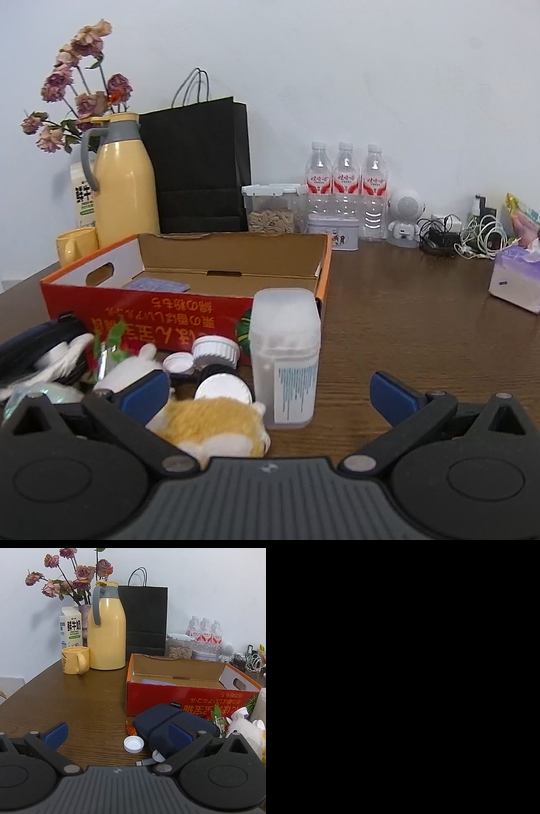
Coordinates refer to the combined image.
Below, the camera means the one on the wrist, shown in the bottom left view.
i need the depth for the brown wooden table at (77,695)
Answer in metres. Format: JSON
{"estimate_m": 0.359}
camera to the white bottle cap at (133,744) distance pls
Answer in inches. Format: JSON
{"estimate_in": 8.5}
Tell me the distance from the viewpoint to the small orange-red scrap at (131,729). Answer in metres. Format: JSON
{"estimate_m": 0.242}
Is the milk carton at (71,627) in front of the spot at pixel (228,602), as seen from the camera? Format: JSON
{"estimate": true}
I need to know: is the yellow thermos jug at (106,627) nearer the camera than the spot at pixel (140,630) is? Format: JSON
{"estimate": true}
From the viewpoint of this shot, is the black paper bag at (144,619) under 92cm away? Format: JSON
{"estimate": true}
